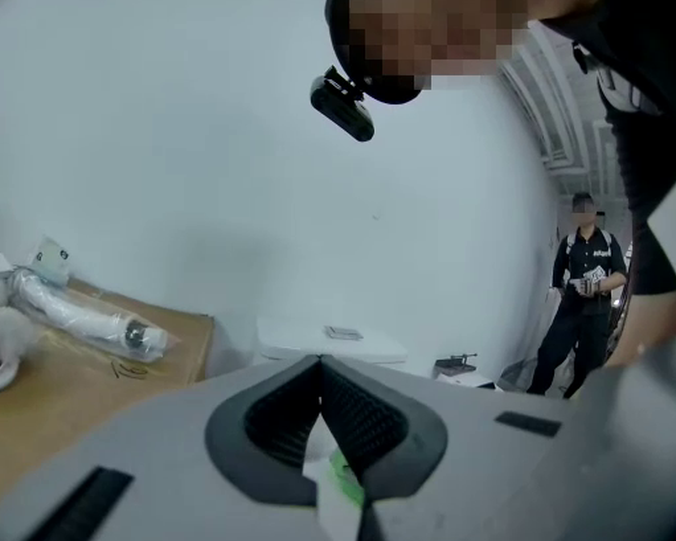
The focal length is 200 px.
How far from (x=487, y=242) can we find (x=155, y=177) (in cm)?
136.1

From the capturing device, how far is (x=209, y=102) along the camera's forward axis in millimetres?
346

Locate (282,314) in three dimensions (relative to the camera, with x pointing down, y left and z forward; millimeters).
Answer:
(120, 149, 519)

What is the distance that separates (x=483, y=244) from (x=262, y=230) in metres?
1.04

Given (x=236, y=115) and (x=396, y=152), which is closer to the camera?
(x=236, y=115)

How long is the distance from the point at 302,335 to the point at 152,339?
27.4 centimetres

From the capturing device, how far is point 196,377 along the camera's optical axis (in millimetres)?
255

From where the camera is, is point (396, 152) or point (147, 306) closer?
point (147, 306)

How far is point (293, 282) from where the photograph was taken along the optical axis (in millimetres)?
520

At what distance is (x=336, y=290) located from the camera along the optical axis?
22.88 inches

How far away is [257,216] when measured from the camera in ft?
1.49

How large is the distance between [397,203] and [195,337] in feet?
2.23

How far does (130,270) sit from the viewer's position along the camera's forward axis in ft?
1.09

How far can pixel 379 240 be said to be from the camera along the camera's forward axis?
0.62 metres

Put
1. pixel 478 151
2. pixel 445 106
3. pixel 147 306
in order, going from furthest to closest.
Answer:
1. pixel 478 151
2. pixel 445 106
3. pixel 147 306

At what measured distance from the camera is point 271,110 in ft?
1.38

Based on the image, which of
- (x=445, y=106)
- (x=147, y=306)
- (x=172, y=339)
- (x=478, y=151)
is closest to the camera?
(x=172, y=339)

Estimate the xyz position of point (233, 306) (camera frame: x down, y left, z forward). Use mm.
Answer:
(94, 262, 460)

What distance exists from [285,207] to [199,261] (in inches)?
9.99

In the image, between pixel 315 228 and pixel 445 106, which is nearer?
pixel 315 228

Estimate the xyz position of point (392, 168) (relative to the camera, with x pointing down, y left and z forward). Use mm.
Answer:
(-333, -184, 607)

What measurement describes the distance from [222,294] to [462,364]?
1.12 m

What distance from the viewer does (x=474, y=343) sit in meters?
1.03
